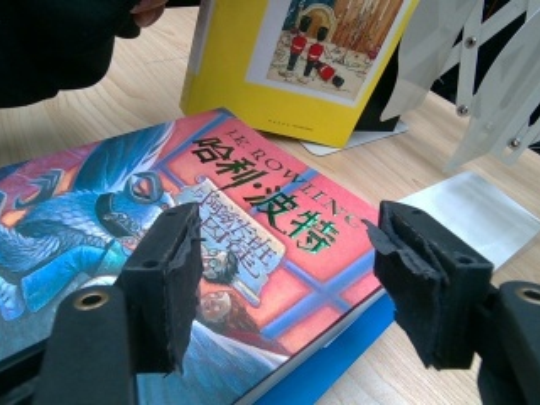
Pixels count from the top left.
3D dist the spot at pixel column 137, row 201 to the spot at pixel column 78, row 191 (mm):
30
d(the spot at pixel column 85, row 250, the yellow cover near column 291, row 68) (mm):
206
